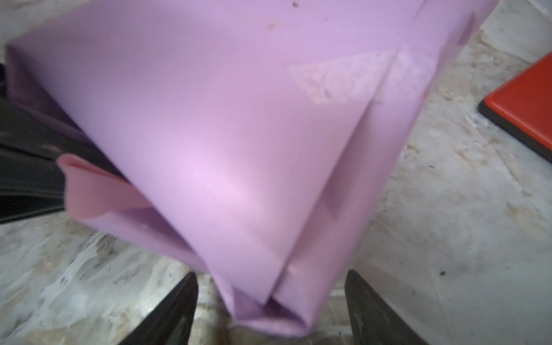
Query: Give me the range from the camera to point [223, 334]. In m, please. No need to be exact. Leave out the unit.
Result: 0.10
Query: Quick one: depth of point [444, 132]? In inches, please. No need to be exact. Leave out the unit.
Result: 6
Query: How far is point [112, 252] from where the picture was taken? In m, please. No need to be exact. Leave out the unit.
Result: 0.12
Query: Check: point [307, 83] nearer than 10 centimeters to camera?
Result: Yes.
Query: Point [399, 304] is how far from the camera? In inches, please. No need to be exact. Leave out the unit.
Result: 4
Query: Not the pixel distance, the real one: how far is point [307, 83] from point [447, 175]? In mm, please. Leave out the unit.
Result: 124
